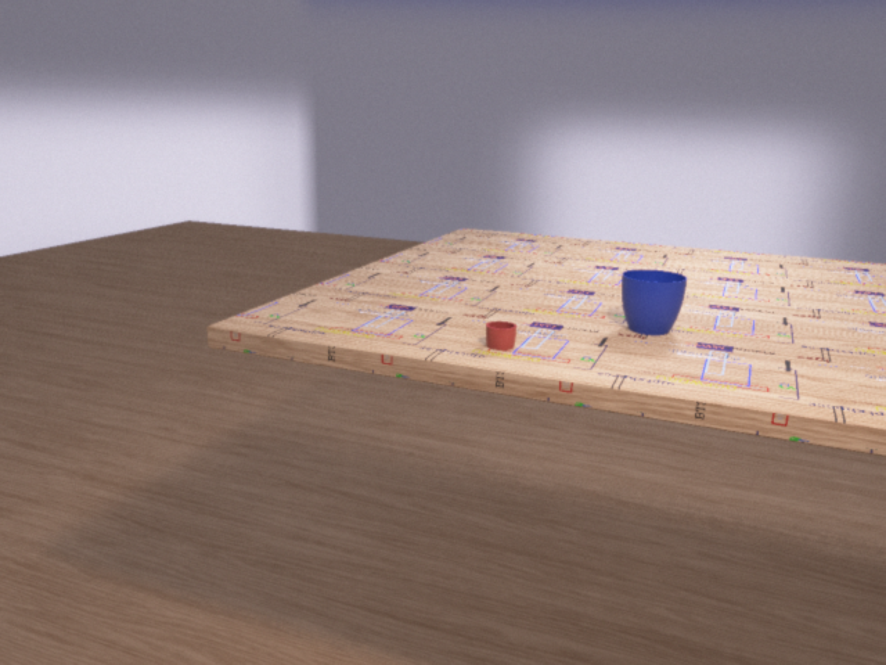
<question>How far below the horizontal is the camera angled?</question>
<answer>16 deg</answer>
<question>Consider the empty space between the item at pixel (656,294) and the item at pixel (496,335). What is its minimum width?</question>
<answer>0.165 m</answer>
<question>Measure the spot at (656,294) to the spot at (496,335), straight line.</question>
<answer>0.219 m</answer>
